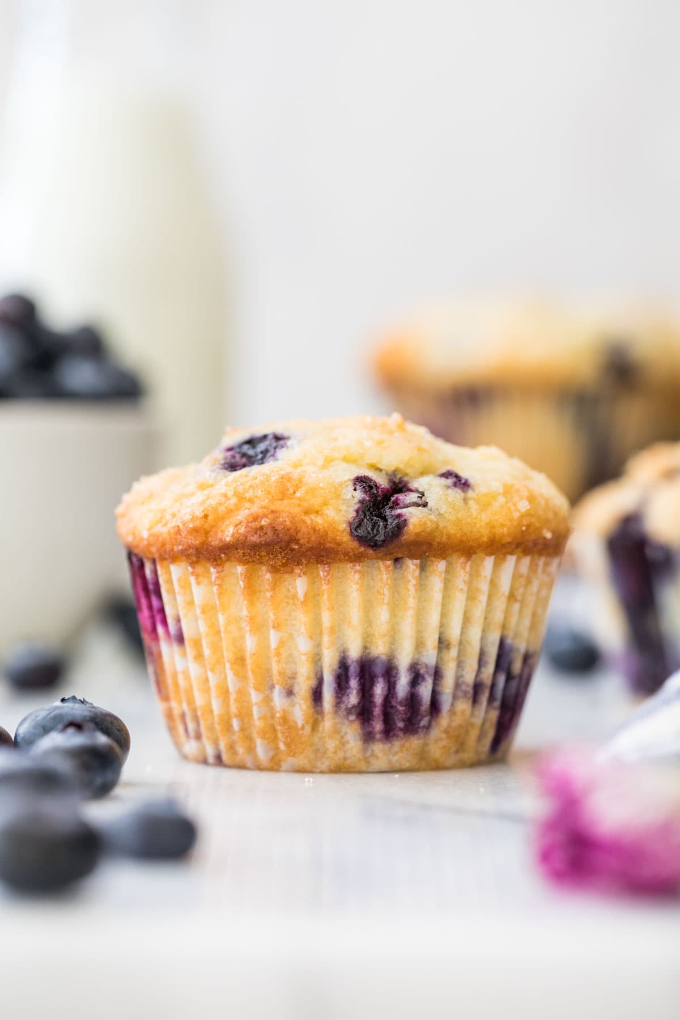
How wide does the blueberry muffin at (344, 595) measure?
6.8 cm.
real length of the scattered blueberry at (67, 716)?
1.6 cm.
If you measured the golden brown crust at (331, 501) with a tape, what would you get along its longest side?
7.2 cm.
